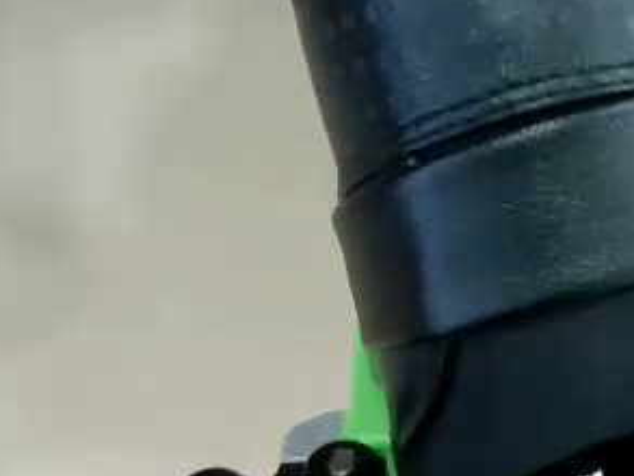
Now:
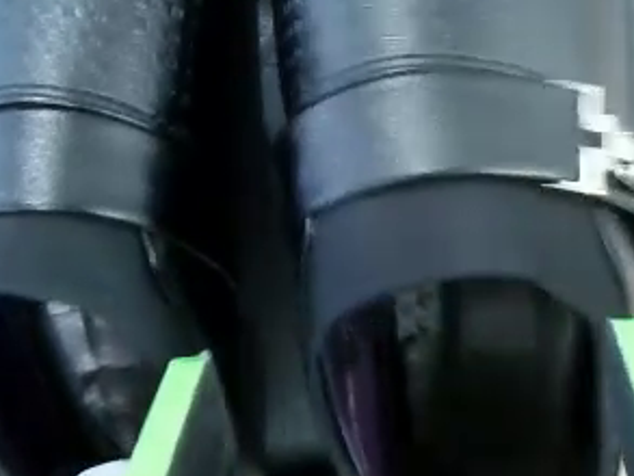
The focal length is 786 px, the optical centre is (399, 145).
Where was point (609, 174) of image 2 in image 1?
moved
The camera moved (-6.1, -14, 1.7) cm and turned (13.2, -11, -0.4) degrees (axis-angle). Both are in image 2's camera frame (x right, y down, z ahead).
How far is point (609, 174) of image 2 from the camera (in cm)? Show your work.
Same point in image 1: it moved, so can't triangulate
Depth by eye ~ 15.2 cm
